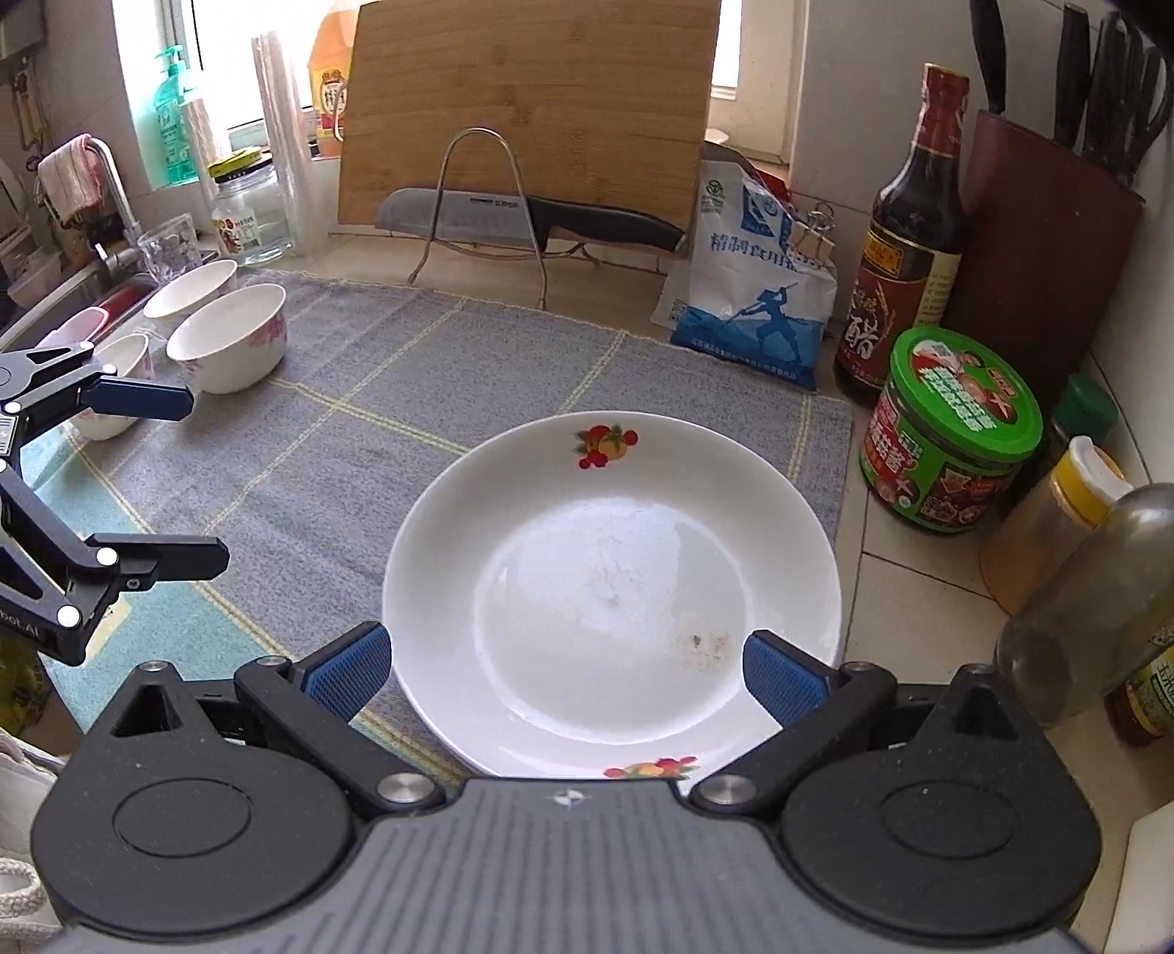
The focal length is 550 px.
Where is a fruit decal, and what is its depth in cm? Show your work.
Pixel: (601, 445)
Edge pixels: (575, 449), (637, 441)
Span in the image = √((637 - 575)² + (449 - 441)²) = 63 px
Actual span ≈ 3.1 cm
Depth = focal length · actual span / span in the image = 550 · 3.1 / 63 = 27.1 cm
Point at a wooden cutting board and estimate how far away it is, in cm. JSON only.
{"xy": [596, 91], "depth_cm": 34.2}
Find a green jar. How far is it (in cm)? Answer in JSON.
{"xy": [955, 422], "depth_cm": 22.0}
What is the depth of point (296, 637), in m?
0.239
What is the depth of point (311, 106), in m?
0.493
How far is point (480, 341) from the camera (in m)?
0.404
